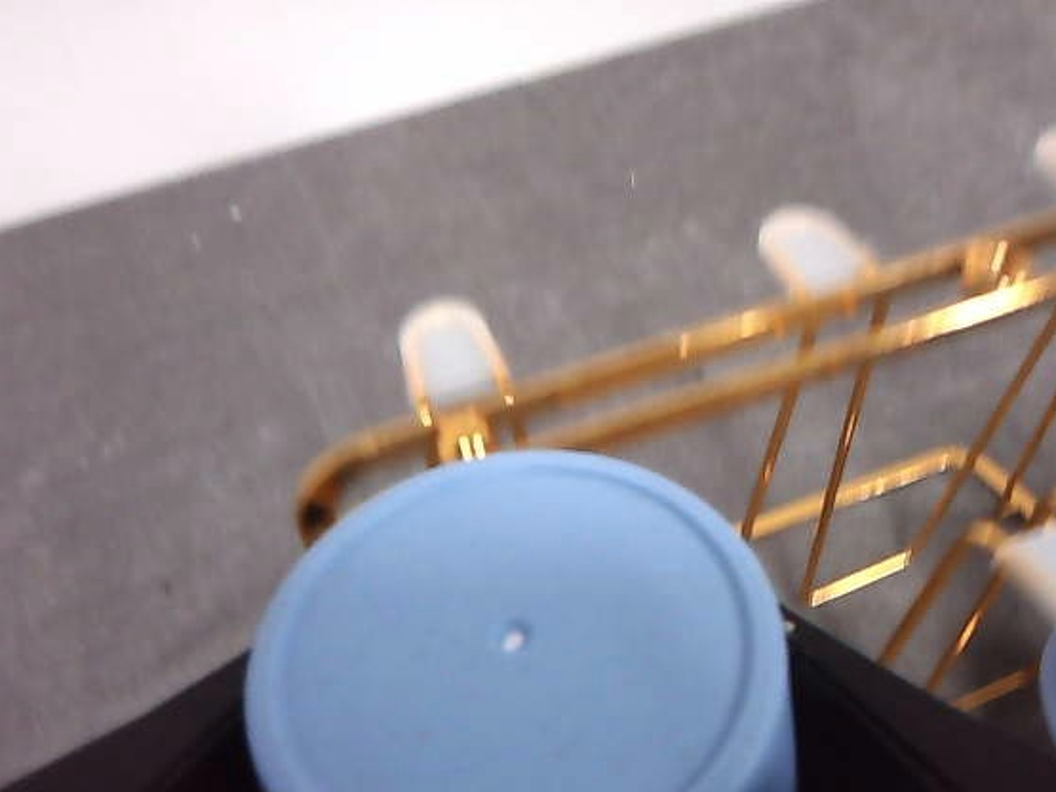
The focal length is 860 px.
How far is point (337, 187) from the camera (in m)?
0.49
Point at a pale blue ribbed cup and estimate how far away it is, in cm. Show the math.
Position in the image: (520, 671)
Endpoints: (248, 682), (786, 682)
Apparent span = 786 - 248 = 538 px
True span ≈ 5.4 cm
Depth = focal length × true span / apparent span = 860 × 5.4 / 538 = 8.6 cm
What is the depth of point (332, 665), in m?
0.09
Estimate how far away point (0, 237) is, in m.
0.48
